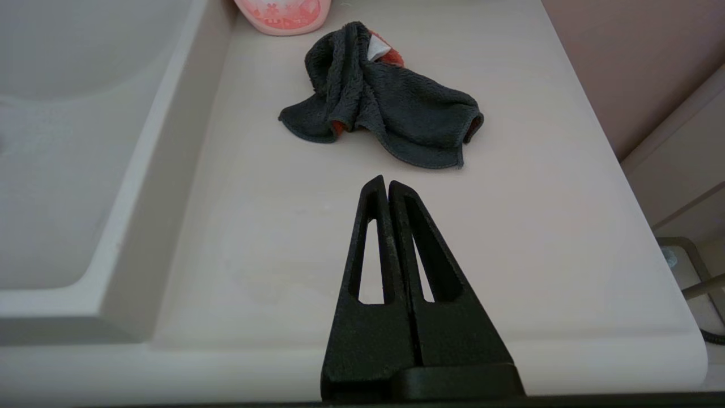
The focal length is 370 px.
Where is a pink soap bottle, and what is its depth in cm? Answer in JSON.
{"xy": [283, 17], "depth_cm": 36.3}
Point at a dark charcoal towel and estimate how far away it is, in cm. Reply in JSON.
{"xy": [421, 117], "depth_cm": 32.3}
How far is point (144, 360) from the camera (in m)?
0.242
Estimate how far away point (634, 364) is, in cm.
23.5
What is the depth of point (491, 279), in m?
0.268
